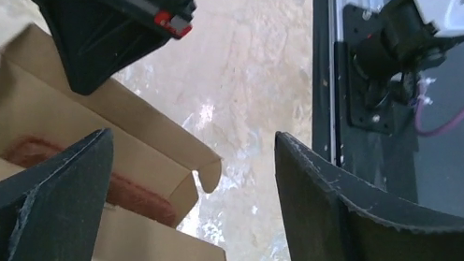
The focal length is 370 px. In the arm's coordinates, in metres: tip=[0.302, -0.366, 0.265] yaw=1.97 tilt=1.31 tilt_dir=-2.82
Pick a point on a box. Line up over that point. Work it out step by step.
Box: pixel (21, 96)
Where the gripper would land: (146, 193)
Error right in the image ~ -0.086 m
Error up in the image ~ 0.043 m
Image right, in the arm's axes = (cos(yaw), sin(yaw)) = (cos(1.97), sin(1.97)) = (-0.389, 0.921)
Image up, in the arm's axes = (-sin(yaw), cos(yaw)) = (-0.921, -0.389)
Move = error right * image right + error up * image up = -0.086 * (-0.389, 0.921) + 0.043 * (-0.921, -0.389) = (-0.006, -0.096) m
New position = tip + move = (0.302, -0.366) + (-0.006, -0.096) = (0.296, -0.462) m
Length of the move = sqrt((-0.006)**2 + (-0.096)**2) = 0.096 m
Lined up before moving (within 0.02 m)? 0.096 >= 0.02, so no
